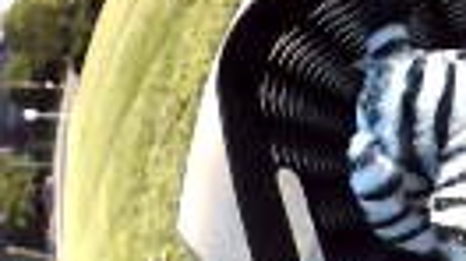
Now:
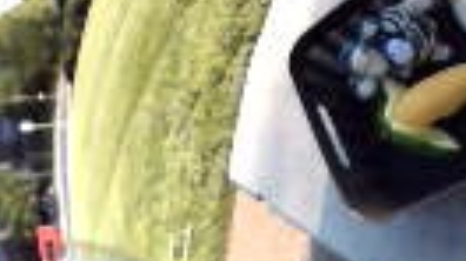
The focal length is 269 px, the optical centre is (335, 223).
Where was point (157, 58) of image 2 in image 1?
[152, 60]
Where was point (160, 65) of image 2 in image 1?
[154, 68]
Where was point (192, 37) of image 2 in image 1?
[187, 39]
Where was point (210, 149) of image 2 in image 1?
hidden
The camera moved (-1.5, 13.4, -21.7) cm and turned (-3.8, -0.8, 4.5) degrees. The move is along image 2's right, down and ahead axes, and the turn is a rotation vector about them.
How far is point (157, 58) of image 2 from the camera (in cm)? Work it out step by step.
Match in image 1: (152, 60)
Lens distortion: too large to triangulate
Estimated depth: about 199.7 cm
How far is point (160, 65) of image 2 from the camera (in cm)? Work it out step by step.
Match in image 1: (154, 68)
Lens distortion: too large to triangulate
Estimated depth: about 196.3 cm
